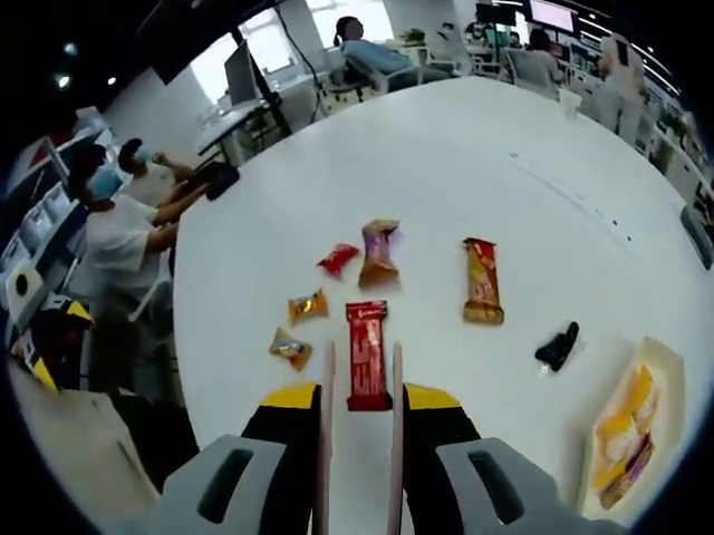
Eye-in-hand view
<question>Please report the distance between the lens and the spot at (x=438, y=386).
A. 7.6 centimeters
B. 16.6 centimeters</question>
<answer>B</answer>
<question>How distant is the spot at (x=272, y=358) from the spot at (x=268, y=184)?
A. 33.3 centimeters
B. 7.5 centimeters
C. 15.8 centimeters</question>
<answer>A</answer>
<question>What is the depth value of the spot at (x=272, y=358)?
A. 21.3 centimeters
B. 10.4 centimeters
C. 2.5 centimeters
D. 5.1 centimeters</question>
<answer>A</answer>
